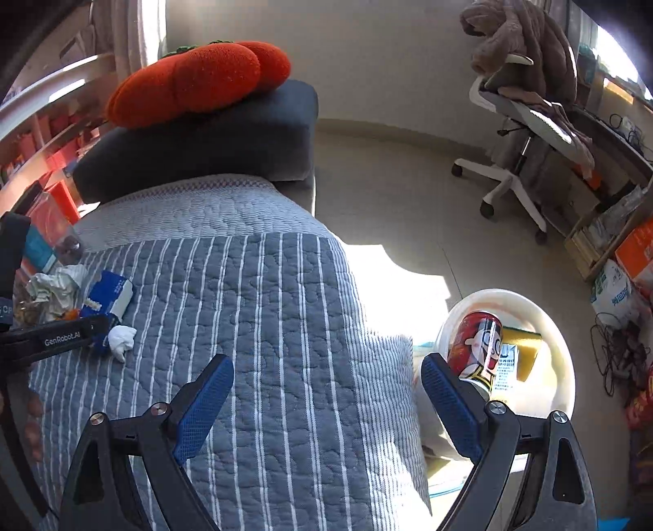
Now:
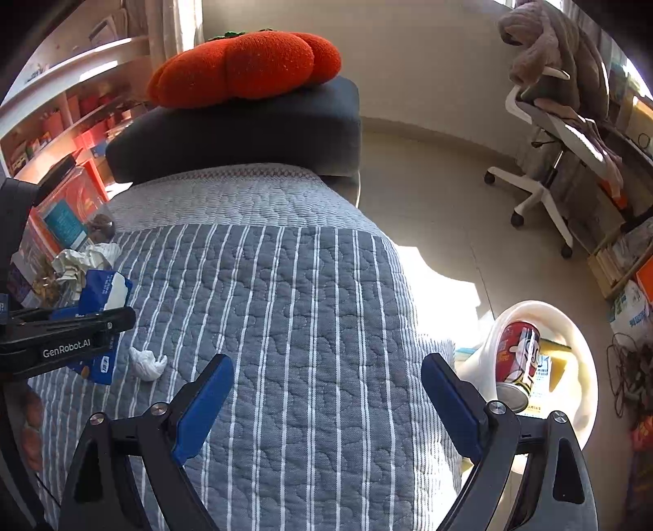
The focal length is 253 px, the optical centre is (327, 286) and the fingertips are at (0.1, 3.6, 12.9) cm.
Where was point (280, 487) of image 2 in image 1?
[235, 489]
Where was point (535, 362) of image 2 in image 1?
[495, 353]
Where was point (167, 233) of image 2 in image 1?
[127, 251]
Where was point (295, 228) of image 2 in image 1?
[242, 237]
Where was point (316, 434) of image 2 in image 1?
[264, 437]
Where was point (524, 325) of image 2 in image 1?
[482, 315]
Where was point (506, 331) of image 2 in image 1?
[461, 324]
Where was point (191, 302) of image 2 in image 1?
[148, 316]
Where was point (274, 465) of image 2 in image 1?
[227, 467]
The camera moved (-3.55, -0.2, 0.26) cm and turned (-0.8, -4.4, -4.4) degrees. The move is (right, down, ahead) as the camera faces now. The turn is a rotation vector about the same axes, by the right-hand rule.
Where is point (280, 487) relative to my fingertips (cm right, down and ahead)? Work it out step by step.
Match in image 1: (235, 489)
Lens distortion: too large to triangulate
Depth by eye ~ 14.1 cm
Right of the camera ~ -3.5 cm
Down from the camera ~ 14.8 cm
Offset = (right, down, depth) - fingertips = (-3.5, 14.8, 14.1) - (0.1, 3.6, 12.9) = (-3.6, 11.2, 1.2) cm
Between the fingers? no
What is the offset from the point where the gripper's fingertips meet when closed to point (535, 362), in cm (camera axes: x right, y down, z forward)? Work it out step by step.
Match in image 1: (495, 353)
Lens distortion: too large to triangulate
Depth by eye ~ 16.5 cm
Right of the camera ~ 19.0 cm
Down from the camera ~ 6.9 cm
Offset = (right, down, depth) - fingertips = (19.0, 6.9, 16.5) - (0.1, 3.6, 12.9) = (18.9, 3.3, 3.6) cm
Between the fingers? no
